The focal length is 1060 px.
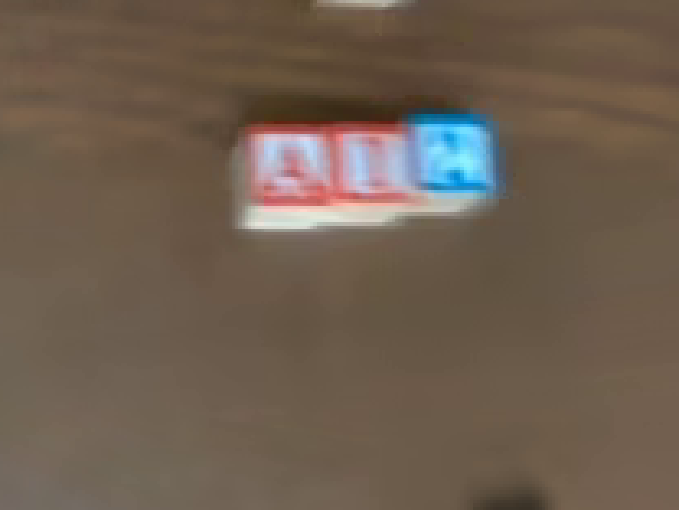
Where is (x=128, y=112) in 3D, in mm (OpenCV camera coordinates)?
(-78, -52, 407)

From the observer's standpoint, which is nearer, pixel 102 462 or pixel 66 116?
pixel 102 462

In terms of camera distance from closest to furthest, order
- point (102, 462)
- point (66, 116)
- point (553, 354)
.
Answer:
point (102, 462) → point (66, 116) → point (553, 354)

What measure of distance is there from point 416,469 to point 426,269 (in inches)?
3.11

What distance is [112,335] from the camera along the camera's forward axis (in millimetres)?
385

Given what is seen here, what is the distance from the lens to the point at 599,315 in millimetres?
438

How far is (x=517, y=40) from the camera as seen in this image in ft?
1.51

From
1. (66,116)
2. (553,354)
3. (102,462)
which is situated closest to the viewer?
(102,462)

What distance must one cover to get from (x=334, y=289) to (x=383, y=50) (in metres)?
0.10

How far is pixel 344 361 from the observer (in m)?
0.41

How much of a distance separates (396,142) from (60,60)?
0.419 ft

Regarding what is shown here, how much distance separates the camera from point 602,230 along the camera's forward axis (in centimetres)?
44.8

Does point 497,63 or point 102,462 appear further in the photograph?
point 497,63

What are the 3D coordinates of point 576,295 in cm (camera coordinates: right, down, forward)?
(9.8, 1.7, 43.8)

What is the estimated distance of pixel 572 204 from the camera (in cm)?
44.8

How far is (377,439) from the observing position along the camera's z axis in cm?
40.1

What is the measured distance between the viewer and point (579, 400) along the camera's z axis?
1.400ft

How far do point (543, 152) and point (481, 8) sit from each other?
0.07 m

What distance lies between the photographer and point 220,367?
39.2 cm

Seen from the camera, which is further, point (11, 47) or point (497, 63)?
point (497, 63)

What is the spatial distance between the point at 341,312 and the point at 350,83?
3.68 inches

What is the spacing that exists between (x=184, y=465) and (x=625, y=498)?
0.18m

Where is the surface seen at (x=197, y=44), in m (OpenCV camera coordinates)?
(-0.054, -0.080, 0.420)
